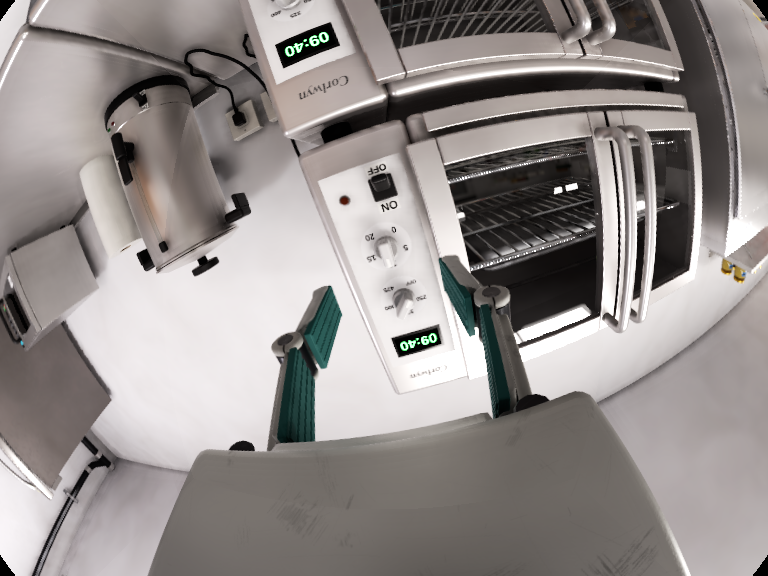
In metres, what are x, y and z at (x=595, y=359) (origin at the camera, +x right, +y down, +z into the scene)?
(0.909, 0.307, 0.947)

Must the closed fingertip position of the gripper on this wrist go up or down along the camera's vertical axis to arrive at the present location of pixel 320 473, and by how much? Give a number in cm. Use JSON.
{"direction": "down", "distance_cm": 2.9}

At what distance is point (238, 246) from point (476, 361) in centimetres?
71.6

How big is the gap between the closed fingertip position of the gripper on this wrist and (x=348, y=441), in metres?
0.12

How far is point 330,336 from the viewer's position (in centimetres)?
16.2

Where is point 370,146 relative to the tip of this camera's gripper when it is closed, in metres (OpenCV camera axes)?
(-0.015, -0.132, 0.057)

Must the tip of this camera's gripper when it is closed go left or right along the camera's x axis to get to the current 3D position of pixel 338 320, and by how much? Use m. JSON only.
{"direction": "left", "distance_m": 0.033}

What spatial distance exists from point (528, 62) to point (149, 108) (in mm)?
630

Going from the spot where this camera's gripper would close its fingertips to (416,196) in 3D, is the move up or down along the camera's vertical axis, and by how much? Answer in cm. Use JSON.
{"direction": "up", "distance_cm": 9.1}

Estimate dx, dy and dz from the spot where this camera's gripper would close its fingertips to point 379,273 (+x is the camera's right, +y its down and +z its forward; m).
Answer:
(-0.007, -0.021, 0.107)

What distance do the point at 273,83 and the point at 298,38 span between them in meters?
0.05

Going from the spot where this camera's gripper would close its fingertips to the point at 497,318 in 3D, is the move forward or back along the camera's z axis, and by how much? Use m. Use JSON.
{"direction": "back", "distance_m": 0.067}

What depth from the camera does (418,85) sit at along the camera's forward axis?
0.20 meters

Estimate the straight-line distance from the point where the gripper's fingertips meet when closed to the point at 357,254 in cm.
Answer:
11.0

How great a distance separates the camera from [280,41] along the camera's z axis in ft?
0.59

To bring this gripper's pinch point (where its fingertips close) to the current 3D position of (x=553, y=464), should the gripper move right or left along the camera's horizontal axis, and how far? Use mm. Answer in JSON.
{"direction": "right", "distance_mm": 25}

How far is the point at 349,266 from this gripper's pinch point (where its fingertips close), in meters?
0.12

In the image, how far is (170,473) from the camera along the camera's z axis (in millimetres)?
1415

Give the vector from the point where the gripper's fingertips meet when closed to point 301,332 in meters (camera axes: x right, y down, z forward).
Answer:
(-0.046, 0.016, -0.032)

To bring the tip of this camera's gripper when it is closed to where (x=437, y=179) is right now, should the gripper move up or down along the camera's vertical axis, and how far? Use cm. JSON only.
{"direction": "up", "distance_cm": 9.9}
